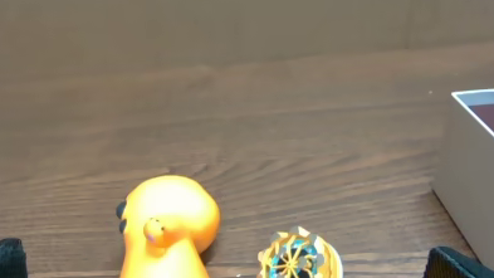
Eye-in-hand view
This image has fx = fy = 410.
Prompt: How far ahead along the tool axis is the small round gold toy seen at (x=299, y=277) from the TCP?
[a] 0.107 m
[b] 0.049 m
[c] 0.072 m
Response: a

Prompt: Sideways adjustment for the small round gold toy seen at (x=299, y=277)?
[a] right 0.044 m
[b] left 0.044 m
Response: a

